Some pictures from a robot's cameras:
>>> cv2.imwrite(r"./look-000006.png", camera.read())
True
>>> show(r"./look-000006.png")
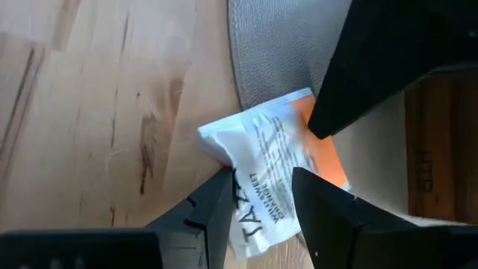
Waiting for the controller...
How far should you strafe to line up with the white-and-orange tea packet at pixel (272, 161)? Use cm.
Right: 0.4 centimetres.
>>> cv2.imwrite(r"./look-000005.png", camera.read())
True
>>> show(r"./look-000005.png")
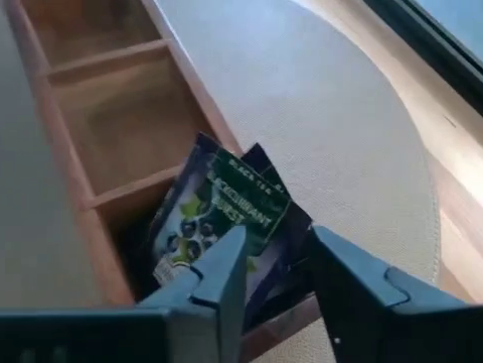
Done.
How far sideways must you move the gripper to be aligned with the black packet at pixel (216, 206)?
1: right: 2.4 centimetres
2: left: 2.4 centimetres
2
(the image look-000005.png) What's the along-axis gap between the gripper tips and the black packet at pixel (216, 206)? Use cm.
1.6 centimetres.
